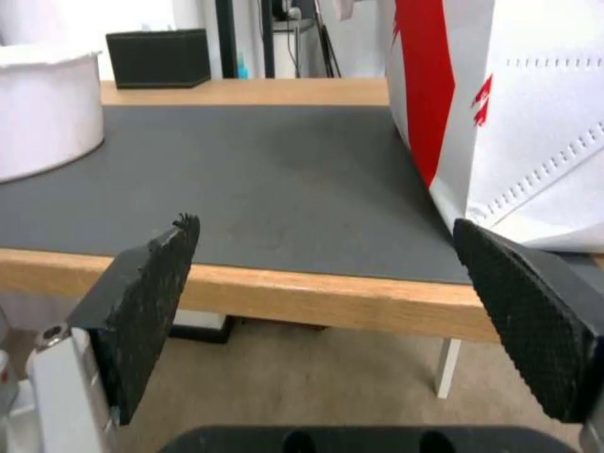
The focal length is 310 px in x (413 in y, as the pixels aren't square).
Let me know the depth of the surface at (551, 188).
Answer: Roughly 19.6 cm.
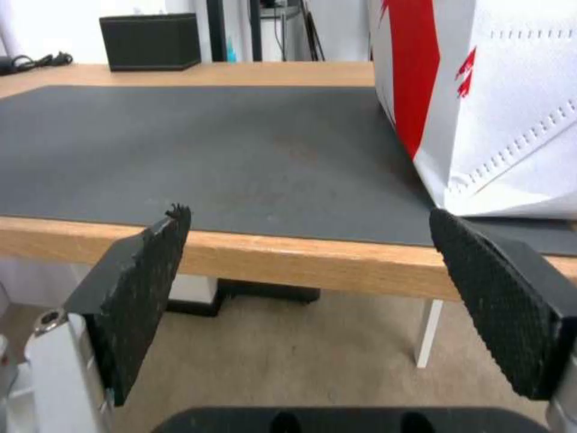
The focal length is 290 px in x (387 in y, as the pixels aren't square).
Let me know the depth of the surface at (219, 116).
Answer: Roughly 43.5 cm.
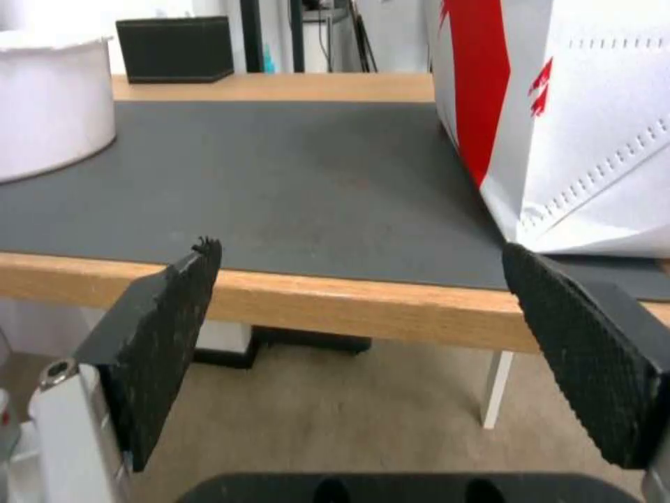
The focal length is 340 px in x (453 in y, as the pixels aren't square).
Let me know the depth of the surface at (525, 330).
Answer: Roughly 19.6 cm.
